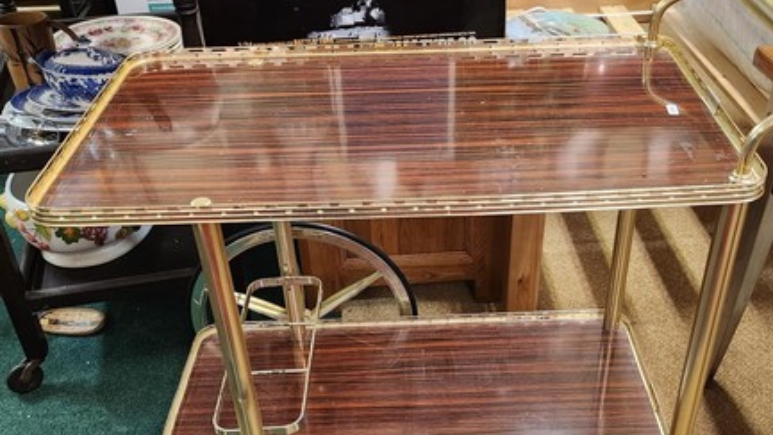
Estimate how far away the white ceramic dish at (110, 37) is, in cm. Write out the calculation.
Endpoints: (53, 36), (182, 35)
True size: about 22.9 cm
Apparent size = sqrt((182 - 53)^2 + (36 - 35)^2) = 129 px
Focal length: about 830 px
Distance from the camera = focal length * true size / apparent size = 830 * 22.9 / 129 = 147.3 cm
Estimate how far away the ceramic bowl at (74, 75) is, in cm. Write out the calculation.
Endpoints: (34, 59), (124, 59)
True size: about 14.2 cm
Apparent size = 124 - 34 = 90 px
Distance from the camera = focal length * true size / apparent size = 830 * 14.2 / 90 = 131.0 cm
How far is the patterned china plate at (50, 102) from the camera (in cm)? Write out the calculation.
Endpoints: (11, 100), (89, 103)
True size: about 12.4 cm
Apparent size = sqrt((89 - 11)^2 + (103 - 100)^2) = 78 px
Distance from the camera = focal length * true size / apparent size = 830 * 12.4 / 78 = 131.9 cm
